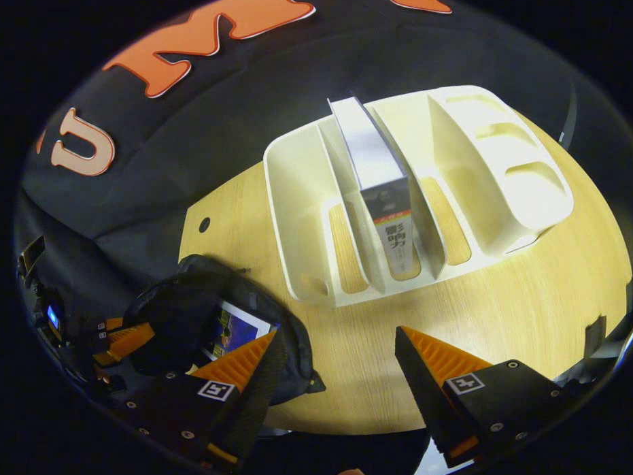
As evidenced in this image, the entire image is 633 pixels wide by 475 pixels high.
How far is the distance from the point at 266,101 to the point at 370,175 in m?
0.412

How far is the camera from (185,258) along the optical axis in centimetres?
46.7

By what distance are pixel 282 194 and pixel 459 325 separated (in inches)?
12.31

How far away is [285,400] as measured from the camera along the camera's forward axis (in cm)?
28.3

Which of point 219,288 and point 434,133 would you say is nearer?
point 434,133

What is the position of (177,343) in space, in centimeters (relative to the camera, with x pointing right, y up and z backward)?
(-24.6, -20.1, -27.8)

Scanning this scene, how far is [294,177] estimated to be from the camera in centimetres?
32.0

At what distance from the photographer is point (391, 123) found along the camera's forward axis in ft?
0.806

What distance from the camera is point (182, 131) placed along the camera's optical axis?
15.20 inches

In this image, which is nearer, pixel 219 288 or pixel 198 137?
pixel 219 288

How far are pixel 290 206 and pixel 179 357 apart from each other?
1.230 feet

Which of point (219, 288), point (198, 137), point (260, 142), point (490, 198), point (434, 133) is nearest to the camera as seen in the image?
point (490, 198)

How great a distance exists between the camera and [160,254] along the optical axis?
750 mm

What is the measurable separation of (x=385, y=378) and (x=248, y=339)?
233mm

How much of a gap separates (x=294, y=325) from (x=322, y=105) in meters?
0.514

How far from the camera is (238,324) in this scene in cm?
34.4

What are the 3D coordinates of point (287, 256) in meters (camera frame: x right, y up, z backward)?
(-0.034, -0.024, -0.249)

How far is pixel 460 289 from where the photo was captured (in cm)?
23.9

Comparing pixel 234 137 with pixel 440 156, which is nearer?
pixel 440 156

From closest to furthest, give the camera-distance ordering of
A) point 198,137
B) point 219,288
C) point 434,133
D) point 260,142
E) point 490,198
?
point 490,198 → point 434,133 → point 219,288 → point 198,137 → point 260,142

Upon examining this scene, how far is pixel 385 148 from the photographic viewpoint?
12.6 cm

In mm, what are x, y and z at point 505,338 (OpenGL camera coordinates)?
(247, -149, -173)

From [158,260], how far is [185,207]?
28.7 cm
